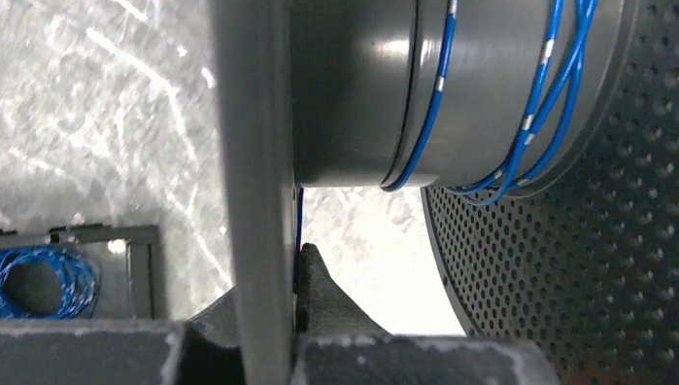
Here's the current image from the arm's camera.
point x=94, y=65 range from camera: 37 centimetres
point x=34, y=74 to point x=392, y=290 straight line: 38 centimetres
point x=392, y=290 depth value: 38 centimetres
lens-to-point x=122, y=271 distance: 37 centimetres
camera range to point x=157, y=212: 37 centimetres
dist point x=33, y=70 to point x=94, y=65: 6 centimetres
